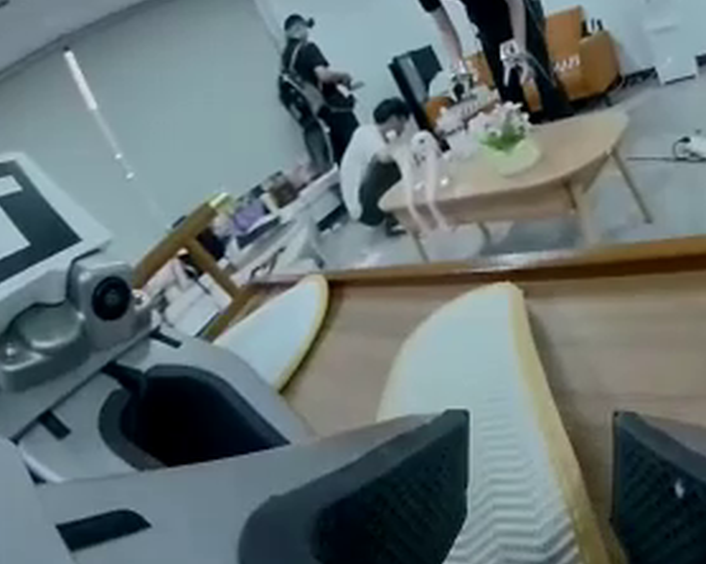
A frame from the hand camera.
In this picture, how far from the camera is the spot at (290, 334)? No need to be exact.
Looks like 37 cm.
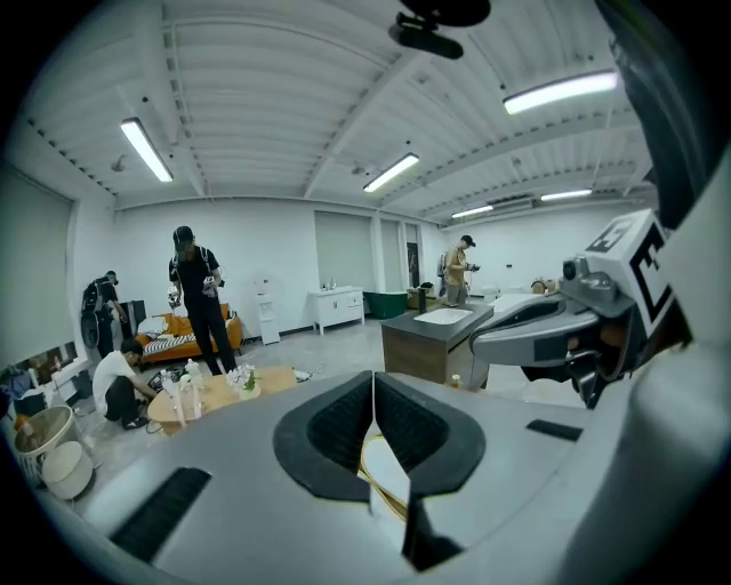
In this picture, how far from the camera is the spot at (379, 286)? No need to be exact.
Looks like 437 cm.
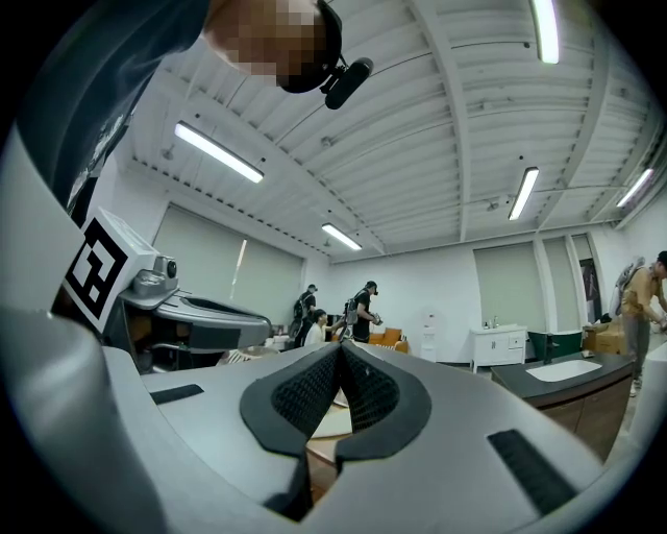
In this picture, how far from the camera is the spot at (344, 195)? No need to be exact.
Looks like 239 cm.
